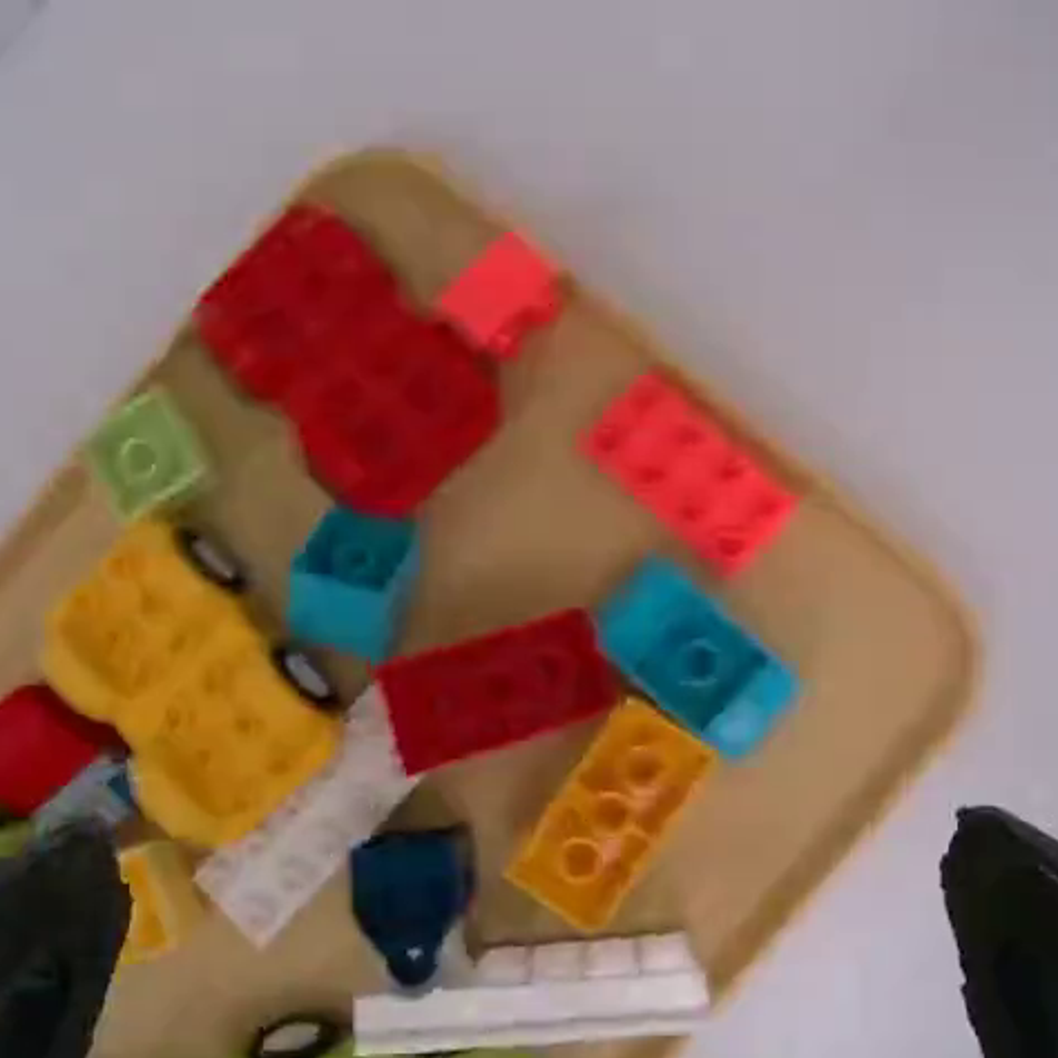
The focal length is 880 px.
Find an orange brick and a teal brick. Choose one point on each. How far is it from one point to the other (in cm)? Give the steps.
Orange brick: at (614, 811), depth ≈ 25.6 cm
Teal brick: at (697, 652), depth ≈ 25.8 cm
Gap across the image ≈ 5.3 cm
Depth gap = 25.8 − 25.6 = 0.2 cm
Distance = √(gap across the image² + depth gap²) = √(5.3² + 0.2²) = 5.3 cm
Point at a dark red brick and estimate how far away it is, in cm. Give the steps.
Position in the image: (496, 695)
Edges: (388, 721), (601, 655)
Span in the image = √((601 − 388)² + (721 − 655)²) = 223 px
Actual span ≈ 6.4 cm
Distance = focal length × actual span ÷ span in the image = 880 × 6.4 ÷ 223 = 25.3 cm
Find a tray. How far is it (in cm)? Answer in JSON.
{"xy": [871, 606], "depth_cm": 27.5}
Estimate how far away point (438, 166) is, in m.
0.294
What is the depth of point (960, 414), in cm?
27.9
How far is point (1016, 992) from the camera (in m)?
0.082
